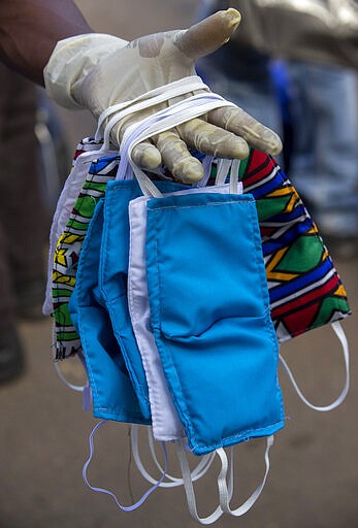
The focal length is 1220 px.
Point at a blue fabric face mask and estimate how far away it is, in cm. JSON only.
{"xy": [213, 317], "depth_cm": 92.5}
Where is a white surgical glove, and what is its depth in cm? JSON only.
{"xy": [145, 72], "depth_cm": 95.3}
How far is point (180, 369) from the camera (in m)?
0.912
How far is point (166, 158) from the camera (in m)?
0.885
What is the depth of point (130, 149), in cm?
89.9
